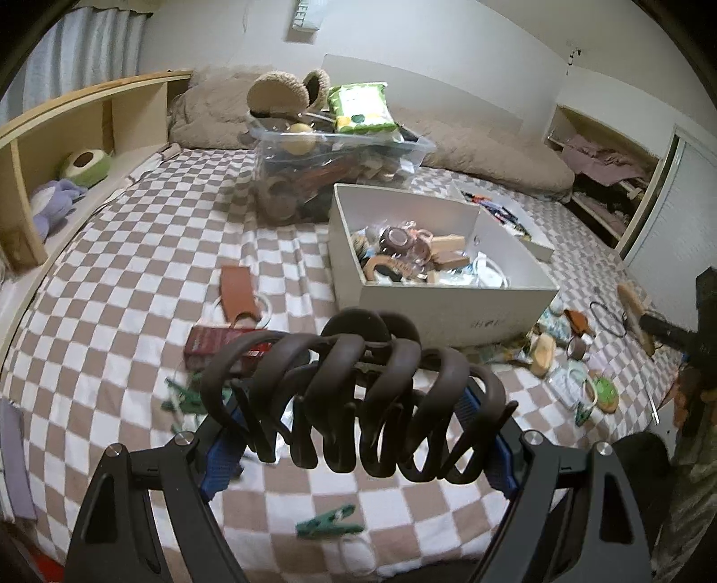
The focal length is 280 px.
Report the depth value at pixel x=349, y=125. 41.5 centimeters
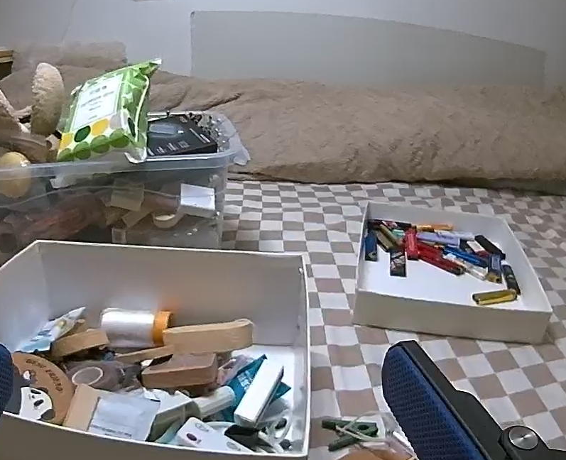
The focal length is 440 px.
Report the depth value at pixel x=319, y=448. 35.5 centimeters
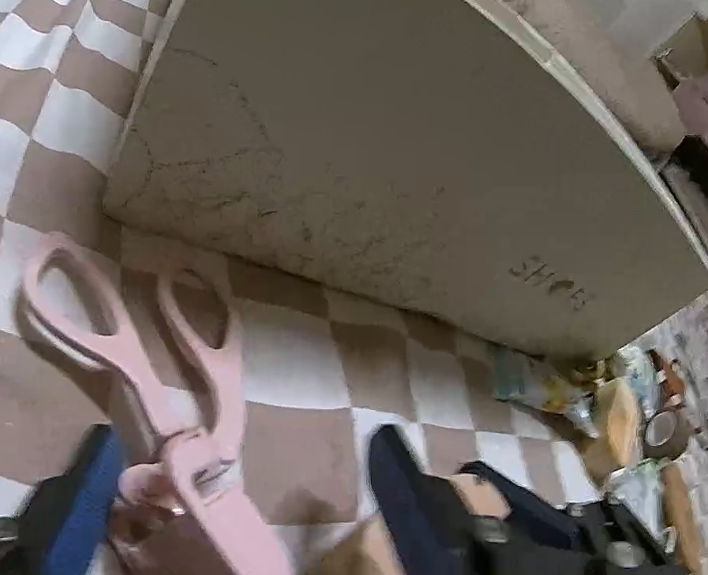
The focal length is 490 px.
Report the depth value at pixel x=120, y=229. 14.4 centimeters
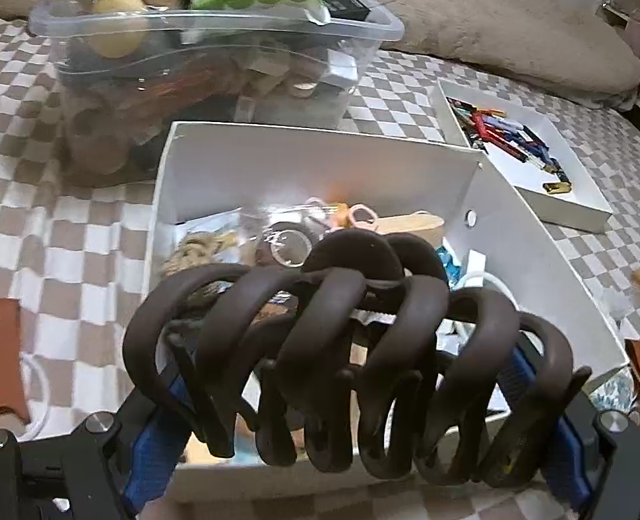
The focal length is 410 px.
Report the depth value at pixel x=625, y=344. 38.2 centimeters
